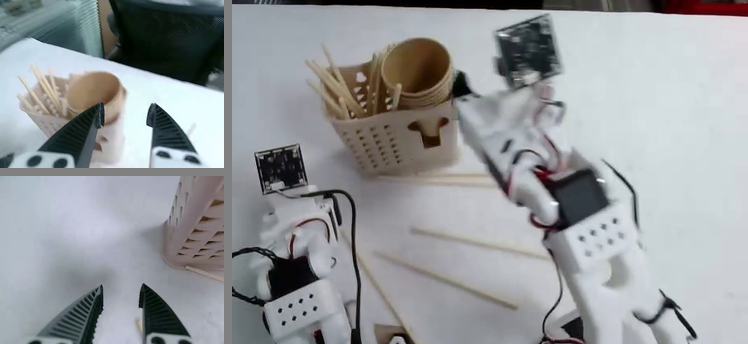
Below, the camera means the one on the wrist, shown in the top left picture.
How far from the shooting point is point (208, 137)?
330 millimetres

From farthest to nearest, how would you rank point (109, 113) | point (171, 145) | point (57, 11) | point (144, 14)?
point (57, 11) > point (144, 14) > point (109, 113) > point (171, 145)

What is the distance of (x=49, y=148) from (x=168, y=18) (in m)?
0.521

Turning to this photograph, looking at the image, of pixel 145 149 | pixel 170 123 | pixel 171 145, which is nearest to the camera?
pixel 171 145

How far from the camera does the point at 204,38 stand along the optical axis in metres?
0.529

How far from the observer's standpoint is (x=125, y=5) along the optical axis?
1.817ft

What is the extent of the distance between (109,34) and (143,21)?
1.989 feet

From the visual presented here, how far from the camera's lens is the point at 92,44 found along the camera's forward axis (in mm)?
1068

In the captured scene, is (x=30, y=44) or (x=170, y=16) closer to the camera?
(x=170, y=16)

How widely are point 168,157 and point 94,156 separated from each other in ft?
0.817

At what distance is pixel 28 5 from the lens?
696 millimetres

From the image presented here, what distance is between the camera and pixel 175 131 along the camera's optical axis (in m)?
0.094

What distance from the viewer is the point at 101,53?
46.61 inches

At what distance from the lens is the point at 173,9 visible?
17.45 inches

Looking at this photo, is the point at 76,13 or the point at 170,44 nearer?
the point at 170,44

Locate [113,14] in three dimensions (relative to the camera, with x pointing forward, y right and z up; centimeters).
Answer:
(68.7, -1.0, 30.4)

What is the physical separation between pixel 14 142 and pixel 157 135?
1.194 ft

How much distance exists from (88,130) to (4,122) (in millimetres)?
381

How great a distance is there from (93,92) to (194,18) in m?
0.401

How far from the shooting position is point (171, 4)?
43.9cm

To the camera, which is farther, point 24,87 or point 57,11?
point 57,11

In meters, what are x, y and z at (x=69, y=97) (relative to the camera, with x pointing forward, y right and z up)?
(0.205, -0.059, -0.017)

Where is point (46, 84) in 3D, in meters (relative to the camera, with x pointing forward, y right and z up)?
(0.251, -0.109, 0.000)
